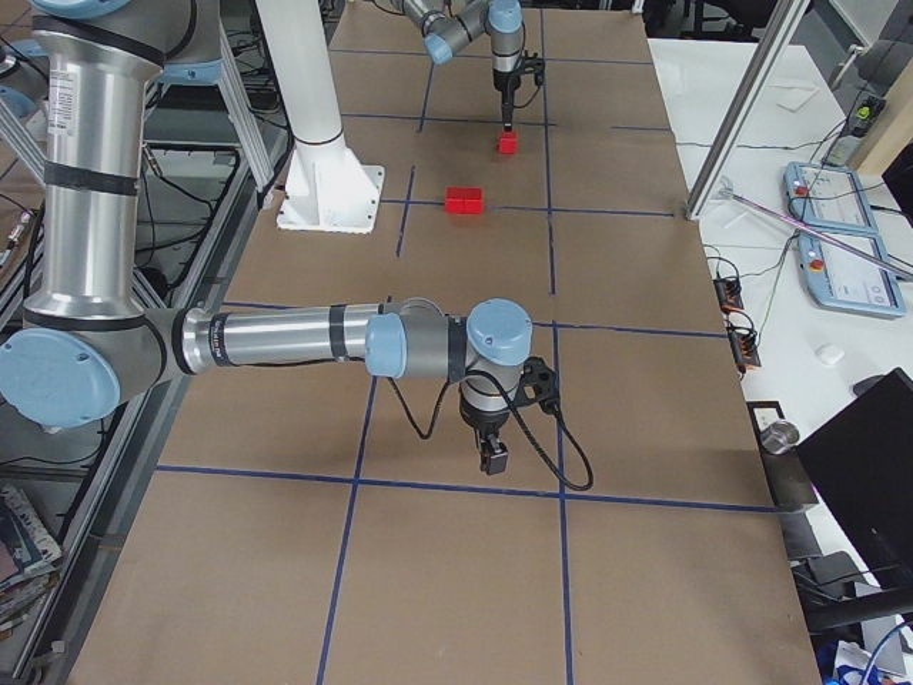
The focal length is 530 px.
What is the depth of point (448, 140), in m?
1.647
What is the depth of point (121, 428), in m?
1.869
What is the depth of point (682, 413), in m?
1.106
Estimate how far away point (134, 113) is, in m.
0.562
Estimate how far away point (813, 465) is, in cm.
98.2
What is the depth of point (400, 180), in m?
1.533
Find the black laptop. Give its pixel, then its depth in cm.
(862, 463), 85.6 cm
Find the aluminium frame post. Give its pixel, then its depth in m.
(783, 23), 1.018 m
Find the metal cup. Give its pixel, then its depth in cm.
(779, 435), 108.9 cm
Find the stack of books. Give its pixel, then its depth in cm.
(30, 561), 151.9 cm
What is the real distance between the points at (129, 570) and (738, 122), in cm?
153.5
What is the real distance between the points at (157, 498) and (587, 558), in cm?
80.9
